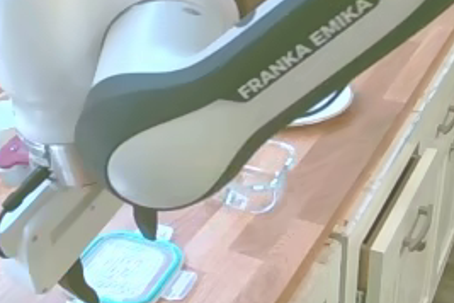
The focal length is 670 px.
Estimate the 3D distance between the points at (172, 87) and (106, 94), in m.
0.044
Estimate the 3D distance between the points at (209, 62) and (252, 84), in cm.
2.7
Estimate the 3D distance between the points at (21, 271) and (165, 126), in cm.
23.2
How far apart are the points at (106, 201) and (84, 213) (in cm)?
2.8
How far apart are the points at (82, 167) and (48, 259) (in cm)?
8.5
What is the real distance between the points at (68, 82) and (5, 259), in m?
0.170
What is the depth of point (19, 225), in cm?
50.7
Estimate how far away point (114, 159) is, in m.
0.382
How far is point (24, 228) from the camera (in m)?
0.505
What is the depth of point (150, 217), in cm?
67.3
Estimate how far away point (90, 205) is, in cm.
56.4
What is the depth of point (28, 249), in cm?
51.1
